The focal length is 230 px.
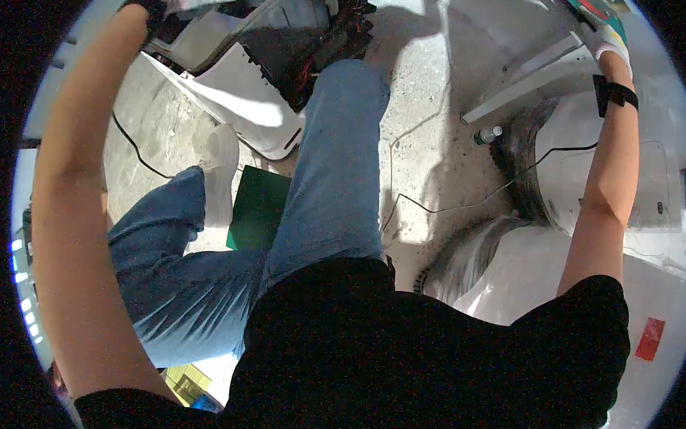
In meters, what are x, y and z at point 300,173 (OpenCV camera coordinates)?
(-0.075, -0.072, 0.394)

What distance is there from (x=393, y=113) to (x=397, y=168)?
23.0 cm

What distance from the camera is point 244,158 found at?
0.871 meters

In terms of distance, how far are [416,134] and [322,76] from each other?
0.542m

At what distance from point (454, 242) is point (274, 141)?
0.724m

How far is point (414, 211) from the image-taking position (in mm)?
852

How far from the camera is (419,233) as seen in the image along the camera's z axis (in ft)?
2.814

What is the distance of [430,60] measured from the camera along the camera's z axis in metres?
0.794

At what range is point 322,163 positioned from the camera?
390mm

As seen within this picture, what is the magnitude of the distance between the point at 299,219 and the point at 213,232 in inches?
28.18

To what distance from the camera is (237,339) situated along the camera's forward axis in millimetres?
290

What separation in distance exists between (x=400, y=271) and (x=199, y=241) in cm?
88.3

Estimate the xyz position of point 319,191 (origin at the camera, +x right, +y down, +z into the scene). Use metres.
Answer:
(-0.040, -0.039, 0.393)

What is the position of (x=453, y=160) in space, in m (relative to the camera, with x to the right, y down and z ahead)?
(0.445, -0.226, 0.834)

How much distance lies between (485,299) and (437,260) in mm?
313

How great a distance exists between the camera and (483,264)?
1.869 ft

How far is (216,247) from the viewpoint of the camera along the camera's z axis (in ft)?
3.008

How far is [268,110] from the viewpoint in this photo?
51.3 centimetres
